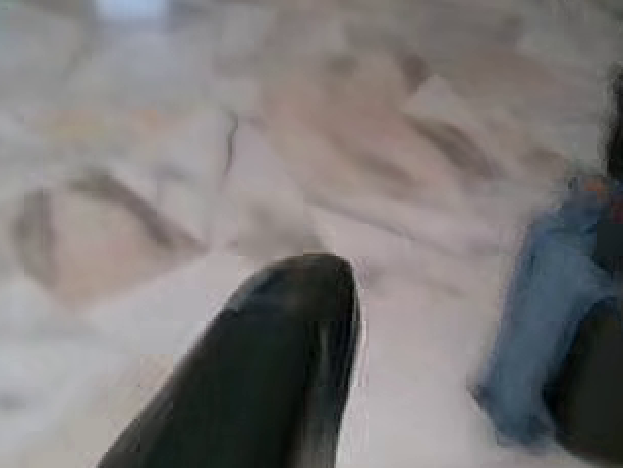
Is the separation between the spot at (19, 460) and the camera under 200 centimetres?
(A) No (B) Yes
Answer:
B
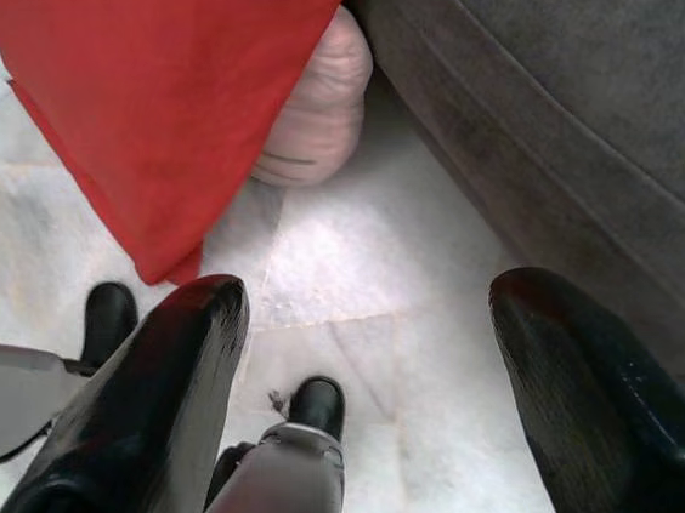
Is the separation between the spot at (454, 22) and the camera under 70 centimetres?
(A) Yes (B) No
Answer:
A
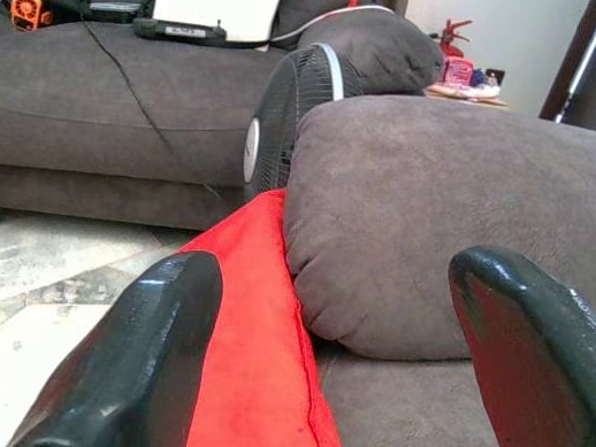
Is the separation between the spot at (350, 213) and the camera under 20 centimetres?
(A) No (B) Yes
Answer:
A
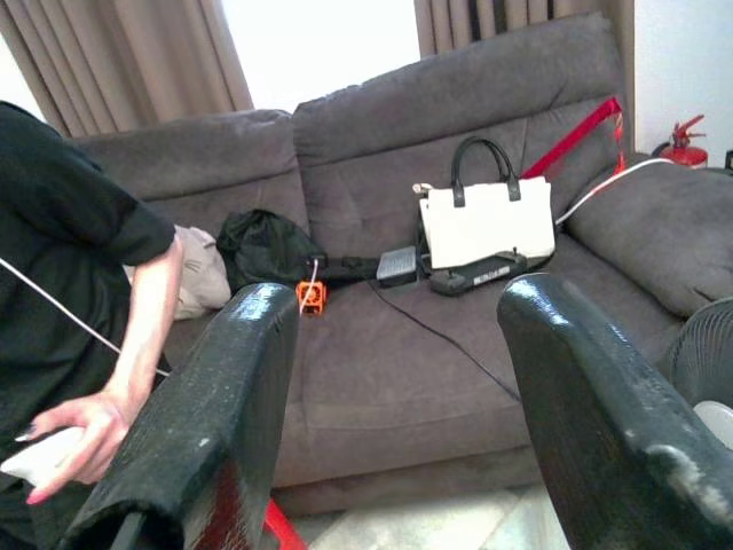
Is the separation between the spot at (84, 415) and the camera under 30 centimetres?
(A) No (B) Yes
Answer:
A
